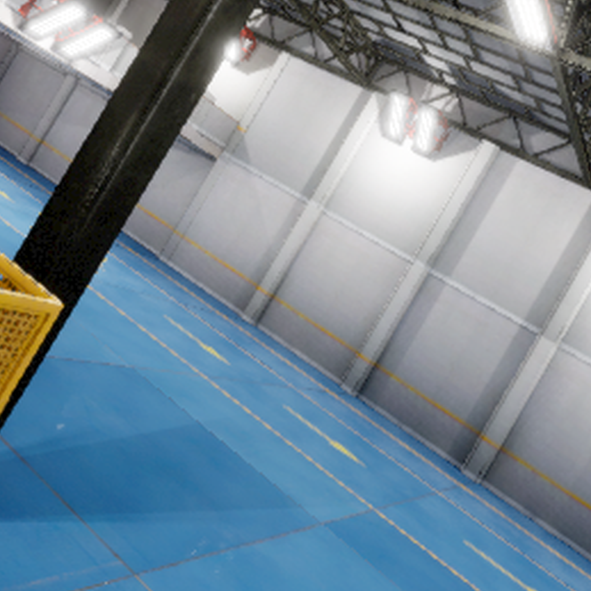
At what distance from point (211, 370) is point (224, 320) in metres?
5.91

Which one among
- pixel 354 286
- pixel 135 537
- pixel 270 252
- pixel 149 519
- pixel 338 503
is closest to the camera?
pixel 135 537

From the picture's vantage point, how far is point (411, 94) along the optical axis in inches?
843

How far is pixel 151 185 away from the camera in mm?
25356

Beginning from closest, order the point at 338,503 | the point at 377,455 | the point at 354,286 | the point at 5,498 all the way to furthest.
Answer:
the point at 5,498 < the point at 338,503 < the point at 377,455 < the point at 354,286

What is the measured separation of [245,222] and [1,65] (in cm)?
1398

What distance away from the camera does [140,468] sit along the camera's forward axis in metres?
8.74

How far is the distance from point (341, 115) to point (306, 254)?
451 cm

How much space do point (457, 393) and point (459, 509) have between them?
15.5ft

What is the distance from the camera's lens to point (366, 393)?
67.2ft

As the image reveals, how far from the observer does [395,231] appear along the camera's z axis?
68.5ft

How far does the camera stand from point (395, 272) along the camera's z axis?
67.8 ft

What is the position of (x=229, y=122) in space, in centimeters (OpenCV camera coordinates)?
(-208, -573, 2350)

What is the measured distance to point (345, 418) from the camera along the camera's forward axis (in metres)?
17.2

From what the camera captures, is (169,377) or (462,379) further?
(462,379)

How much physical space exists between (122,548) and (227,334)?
11895 mm

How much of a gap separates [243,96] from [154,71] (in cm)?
1957

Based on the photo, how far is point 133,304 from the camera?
1620 cm

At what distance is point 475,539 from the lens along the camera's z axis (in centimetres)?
1368

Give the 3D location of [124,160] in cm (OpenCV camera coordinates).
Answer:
(-126, -103, 548)

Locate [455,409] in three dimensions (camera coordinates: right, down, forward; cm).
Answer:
(426, 291, 1933)

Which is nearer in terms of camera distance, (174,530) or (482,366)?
(174,530)

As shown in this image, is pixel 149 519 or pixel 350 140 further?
pixel 350 140
